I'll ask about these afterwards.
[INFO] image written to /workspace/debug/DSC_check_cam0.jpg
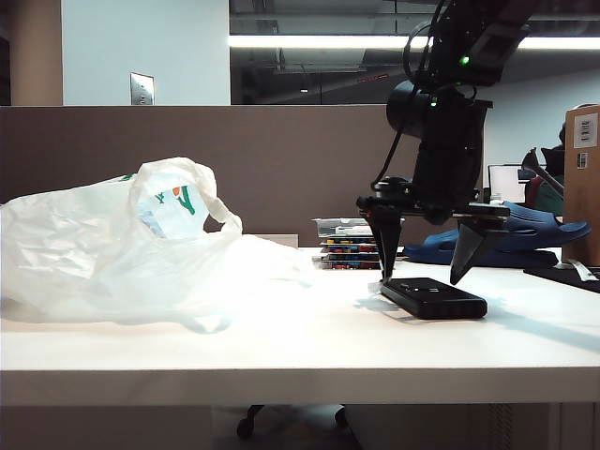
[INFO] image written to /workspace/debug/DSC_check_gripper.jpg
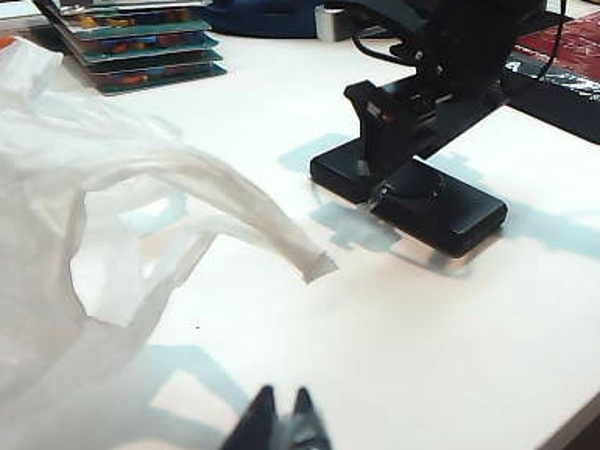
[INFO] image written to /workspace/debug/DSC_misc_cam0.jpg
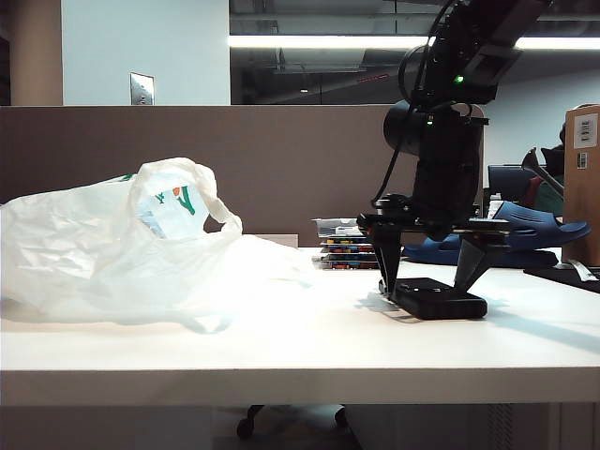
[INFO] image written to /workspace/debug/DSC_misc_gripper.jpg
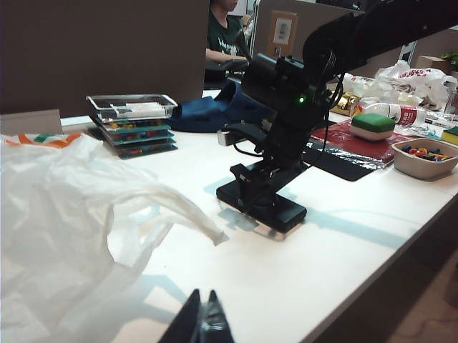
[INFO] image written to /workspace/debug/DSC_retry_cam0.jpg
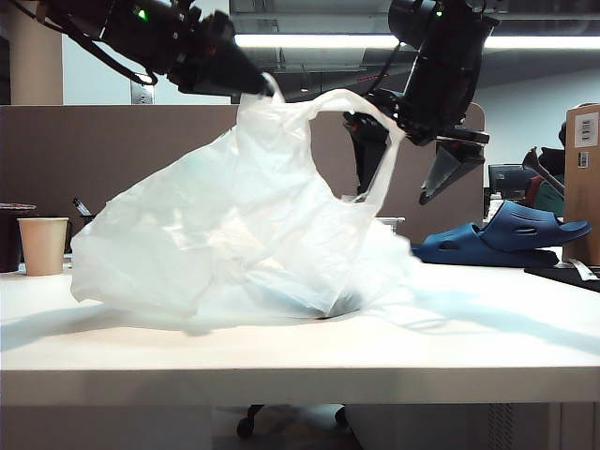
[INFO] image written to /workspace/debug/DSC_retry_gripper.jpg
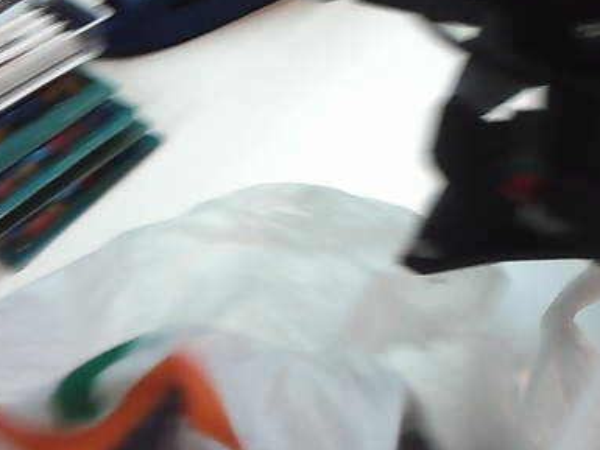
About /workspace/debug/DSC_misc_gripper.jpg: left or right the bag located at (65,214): left
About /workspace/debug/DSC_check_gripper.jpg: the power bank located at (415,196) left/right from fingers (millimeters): 51 to the right
